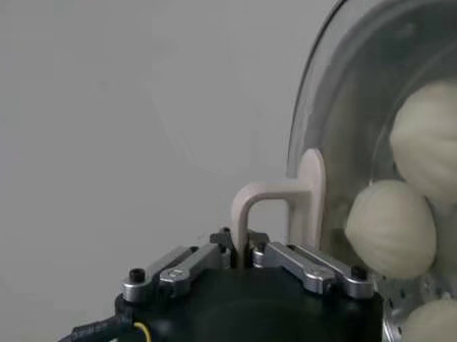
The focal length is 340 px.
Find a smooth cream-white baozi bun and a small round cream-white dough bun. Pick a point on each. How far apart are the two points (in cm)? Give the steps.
Smooth cream-white baozi bun: pixel (390, 225), depth ~ 25.5 cm
Small round cream-white dough bun: pixel (446, 320), depth ~ 20.5 cm
Gap across the image ~ 4.9 cm
Depth gap = 25.5 - 20.5 = 5.0 cm
Distance = sqrt(gap across the image**2 + depth gap**2) = sqrt(4.9**2 + 5.0**2) = 7.0 cm
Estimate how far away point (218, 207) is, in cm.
50.8
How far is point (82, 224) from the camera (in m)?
0.50
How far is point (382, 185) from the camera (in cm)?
27.9
